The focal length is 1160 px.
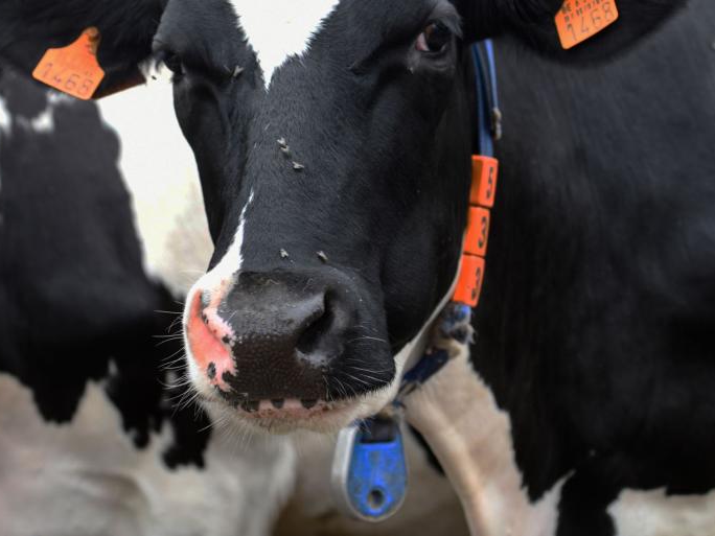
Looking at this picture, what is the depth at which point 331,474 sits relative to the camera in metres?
2.75

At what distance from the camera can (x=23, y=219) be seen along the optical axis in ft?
9.66

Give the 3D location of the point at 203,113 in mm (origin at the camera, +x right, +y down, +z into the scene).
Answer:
(-283, -284, 2131)

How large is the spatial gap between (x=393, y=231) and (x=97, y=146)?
4.14ft

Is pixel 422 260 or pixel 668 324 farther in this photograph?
pixel 668 324

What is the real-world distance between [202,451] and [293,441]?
23cm

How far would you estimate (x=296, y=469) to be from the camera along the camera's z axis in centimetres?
304

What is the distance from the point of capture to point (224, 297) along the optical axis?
1.72 metres

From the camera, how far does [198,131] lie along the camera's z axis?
84.9 inches

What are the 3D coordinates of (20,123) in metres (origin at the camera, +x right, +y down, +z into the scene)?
(-0.87, -0.37, 3.02)

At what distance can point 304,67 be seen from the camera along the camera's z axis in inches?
74.8

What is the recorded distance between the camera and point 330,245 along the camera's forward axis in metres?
1.82

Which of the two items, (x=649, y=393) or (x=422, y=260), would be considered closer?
(x=422, y=260)

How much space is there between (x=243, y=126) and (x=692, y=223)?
3.97ft

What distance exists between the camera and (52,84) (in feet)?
8.18

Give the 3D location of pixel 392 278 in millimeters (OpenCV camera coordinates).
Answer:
(60, 18, 1992)

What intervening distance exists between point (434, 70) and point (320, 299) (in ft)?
1.90

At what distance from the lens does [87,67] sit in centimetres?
252

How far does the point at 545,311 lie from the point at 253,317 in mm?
1200

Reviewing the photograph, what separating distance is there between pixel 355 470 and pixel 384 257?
82 cm

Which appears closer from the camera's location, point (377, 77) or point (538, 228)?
point (377, 77)
